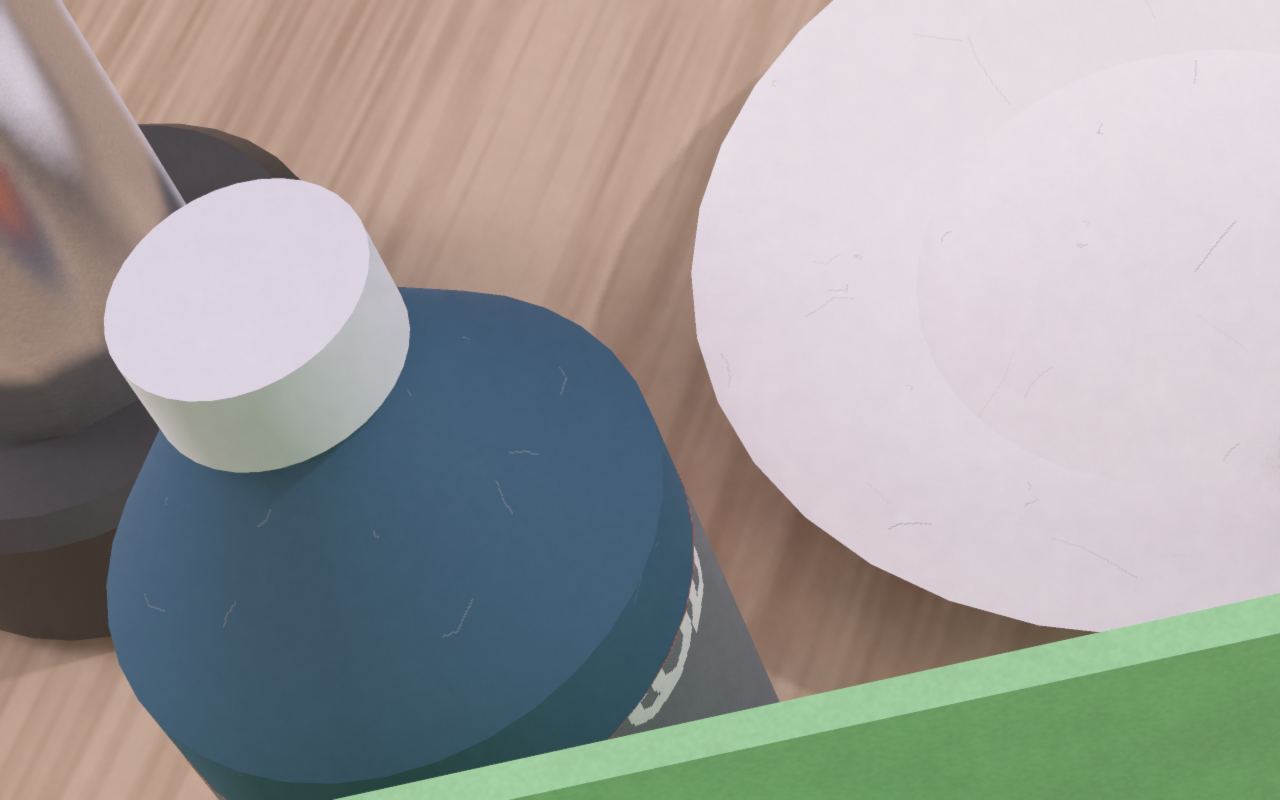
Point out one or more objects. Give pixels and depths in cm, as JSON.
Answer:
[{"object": "bottle", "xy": [391, 518], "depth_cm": 28.5}]

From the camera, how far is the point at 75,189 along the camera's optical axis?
403 millimetres

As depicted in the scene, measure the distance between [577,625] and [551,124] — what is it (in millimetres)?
215

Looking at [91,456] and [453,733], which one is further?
[91,456]

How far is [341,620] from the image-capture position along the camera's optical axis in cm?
28.7

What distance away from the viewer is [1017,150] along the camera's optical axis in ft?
1.492

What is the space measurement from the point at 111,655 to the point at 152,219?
7.7 cm

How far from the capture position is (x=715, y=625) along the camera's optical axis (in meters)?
0.324

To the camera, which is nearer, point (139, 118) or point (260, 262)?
point (260, 262)

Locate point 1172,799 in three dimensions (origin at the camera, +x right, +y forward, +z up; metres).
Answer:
(0.057, 0.280, -0.042)

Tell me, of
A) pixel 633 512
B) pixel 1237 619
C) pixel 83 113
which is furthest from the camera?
pixel 83 113

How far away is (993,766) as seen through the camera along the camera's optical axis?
0.888 ft

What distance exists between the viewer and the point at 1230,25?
45.6 centimetres

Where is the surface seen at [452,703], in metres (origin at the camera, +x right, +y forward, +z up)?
(-0.021, 0.290, -0.034)

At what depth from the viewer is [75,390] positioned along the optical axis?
1.393ft

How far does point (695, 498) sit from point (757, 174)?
5.8 centimetres

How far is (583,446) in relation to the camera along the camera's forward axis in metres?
0.300
